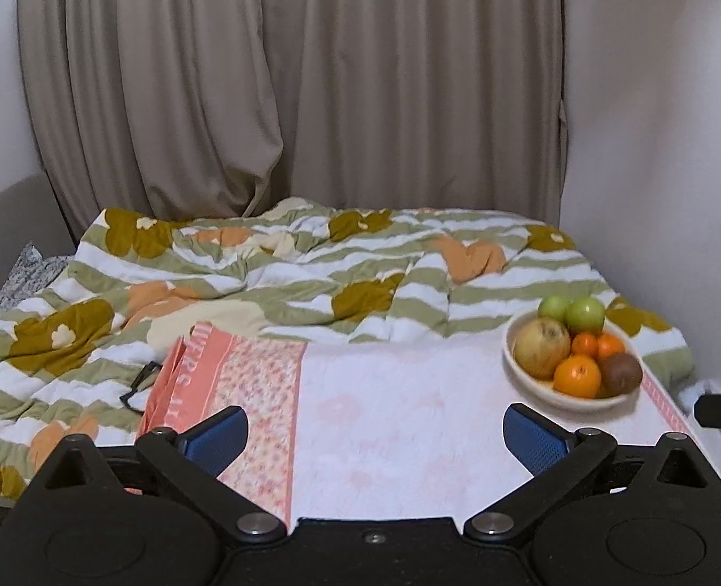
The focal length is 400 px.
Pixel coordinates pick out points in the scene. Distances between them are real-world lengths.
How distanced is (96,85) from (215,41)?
523 mm

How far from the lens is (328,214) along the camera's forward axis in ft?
4.56

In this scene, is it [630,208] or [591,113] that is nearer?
[630,208]

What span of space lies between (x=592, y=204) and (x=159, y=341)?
140.5 centimetres

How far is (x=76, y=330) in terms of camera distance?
840 mm

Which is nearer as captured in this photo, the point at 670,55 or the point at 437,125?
the point at 670,55

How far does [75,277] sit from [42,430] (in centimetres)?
51.1

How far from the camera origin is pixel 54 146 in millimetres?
1199

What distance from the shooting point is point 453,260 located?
104.6 centimetres

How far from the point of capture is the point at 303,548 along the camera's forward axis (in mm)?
54

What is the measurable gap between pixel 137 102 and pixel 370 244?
1027 millimetres

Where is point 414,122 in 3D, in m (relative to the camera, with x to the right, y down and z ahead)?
(0.198, -0.647, 1.403)

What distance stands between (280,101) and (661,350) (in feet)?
4.55

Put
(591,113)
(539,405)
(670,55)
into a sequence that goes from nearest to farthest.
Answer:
(539,405)
(670,55)
(591,113)

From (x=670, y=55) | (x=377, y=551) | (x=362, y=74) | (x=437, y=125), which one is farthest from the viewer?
(x=437, y=125)

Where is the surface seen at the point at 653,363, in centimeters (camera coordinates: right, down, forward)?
(56.1, 12.6, 60.5)

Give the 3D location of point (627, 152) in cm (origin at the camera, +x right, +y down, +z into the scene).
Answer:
(82.1, -45.4, 98.0)

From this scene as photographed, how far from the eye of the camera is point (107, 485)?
0.212 feet

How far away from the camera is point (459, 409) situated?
431 mm

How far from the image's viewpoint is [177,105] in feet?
3.96

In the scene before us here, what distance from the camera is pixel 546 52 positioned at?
1202 millimetres

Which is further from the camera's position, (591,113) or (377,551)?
(591,113)

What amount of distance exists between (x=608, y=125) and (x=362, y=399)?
1.22 m
